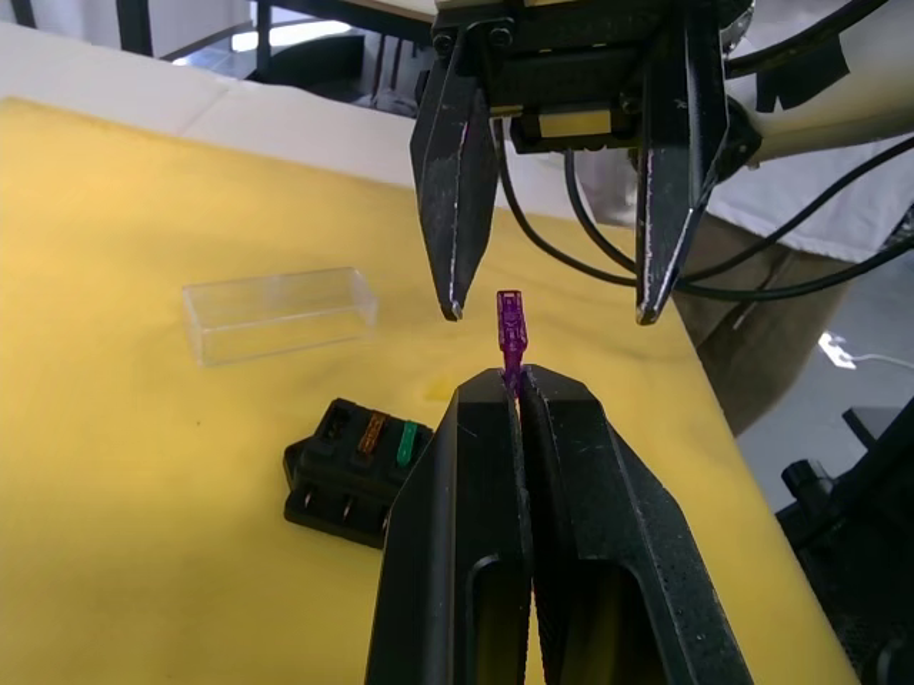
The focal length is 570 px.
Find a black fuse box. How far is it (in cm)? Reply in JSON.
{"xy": [347, 471], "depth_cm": 20.1}
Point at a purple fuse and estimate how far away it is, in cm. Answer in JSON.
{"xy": [511, 328], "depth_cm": 10.2}
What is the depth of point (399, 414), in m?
0.270
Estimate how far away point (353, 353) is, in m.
0.296
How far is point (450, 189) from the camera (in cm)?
11.8
